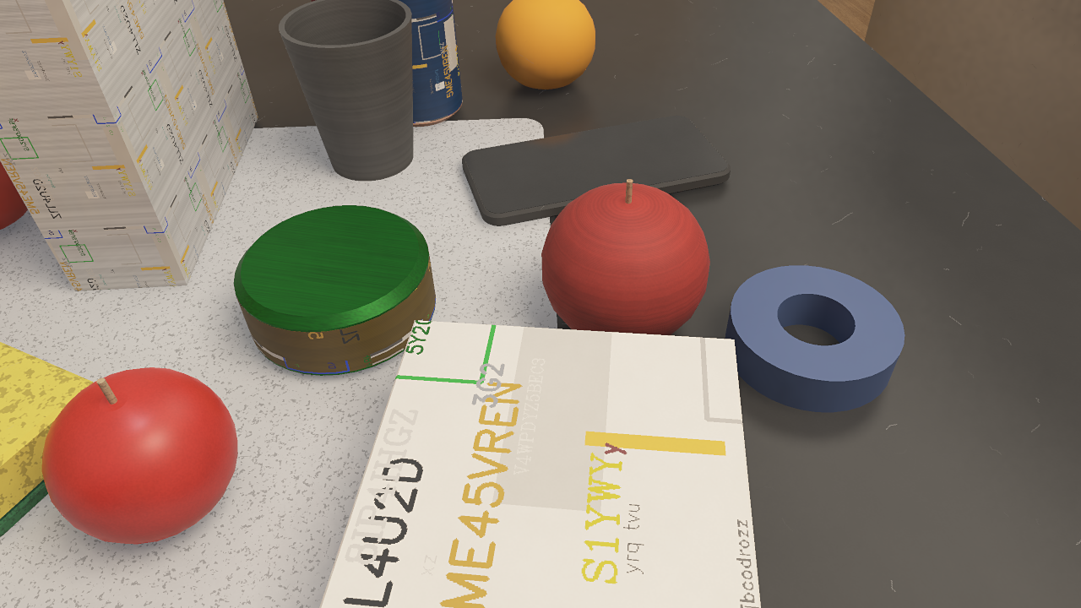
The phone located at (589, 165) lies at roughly 17.4 inches from the camera.
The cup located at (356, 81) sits 15.8 inches from the camera.
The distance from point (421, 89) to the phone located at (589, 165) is 4.6 inches.
